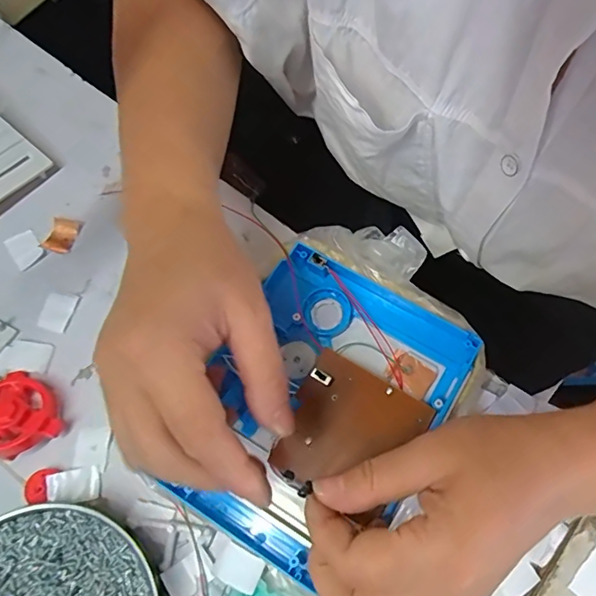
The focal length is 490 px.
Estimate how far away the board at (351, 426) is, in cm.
27.4
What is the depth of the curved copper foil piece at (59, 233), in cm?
35.6
